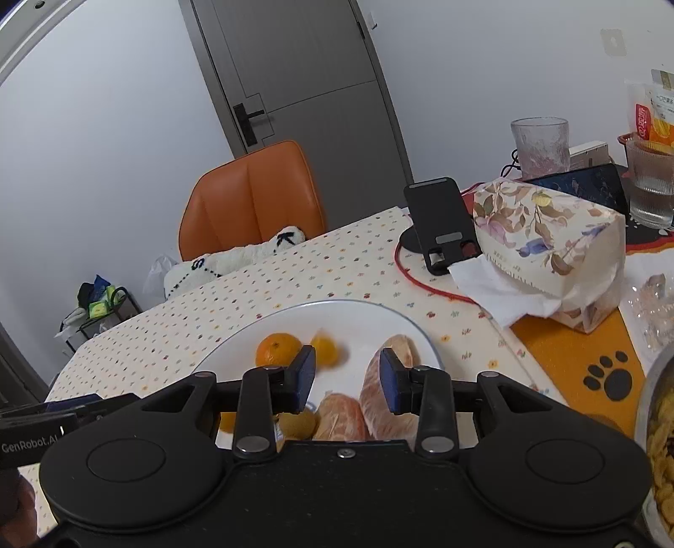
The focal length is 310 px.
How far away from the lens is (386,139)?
1581mm

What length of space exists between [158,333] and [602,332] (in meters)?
0.53

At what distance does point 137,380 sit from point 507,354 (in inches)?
15.93

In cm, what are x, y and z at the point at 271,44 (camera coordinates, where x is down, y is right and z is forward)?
(-117.9, -38.1, 123.0)

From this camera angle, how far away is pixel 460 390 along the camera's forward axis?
0.291ft

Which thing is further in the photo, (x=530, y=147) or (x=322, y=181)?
(x=322, y=181)

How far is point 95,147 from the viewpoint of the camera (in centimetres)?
122.9

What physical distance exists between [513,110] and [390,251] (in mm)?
665

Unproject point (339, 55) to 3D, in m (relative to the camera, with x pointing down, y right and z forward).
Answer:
(-1.147, -0.038, 1.325)

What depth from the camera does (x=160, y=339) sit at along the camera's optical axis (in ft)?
1.27

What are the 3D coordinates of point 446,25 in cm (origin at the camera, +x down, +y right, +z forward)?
(-81.9, 32.3, 73.2)

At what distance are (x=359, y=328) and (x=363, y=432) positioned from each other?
0.09m

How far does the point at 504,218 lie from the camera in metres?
0.23

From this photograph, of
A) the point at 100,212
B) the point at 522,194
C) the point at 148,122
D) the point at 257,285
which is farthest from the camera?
the point at 100,212

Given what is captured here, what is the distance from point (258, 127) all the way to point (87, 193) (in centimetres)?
110.8

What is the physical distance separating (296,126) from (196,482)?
165.7 cm

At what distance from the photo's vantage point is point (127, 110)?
120.1 centimetres

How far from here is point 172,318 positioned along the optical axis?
1.416ft

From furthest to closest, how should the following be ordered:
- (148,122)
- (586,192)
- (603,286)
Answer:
(148,122)
(586,192)
(603,286)

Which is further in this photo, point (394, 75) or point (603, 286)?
point (394, 75)

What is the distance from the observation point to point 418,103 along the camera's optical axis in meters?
1.22

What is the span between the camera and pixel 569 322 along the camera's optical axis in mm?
190

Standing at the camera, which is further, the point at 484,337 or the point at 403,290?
the point at 403,290
